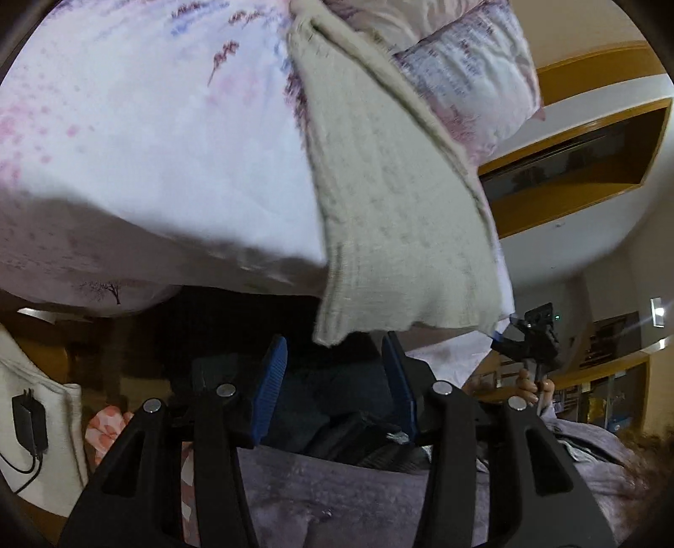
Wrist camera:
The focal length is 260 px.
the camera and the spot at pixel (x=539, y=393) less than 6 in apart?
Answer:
No
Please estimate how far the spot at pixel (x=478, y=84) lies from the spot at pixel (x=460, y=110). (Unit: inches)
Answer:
approx 3.3 in
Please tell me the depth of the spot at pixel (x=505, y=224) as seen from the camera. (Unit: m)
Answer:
Maybe 1.639 m.
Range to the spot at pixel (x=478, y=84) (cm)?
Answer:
38.6 cm.
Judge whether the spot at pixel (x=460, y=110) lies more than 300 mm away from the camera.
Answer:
Yes
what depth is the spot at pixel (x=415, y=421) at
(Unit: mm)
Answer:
I'd say 61 mm.
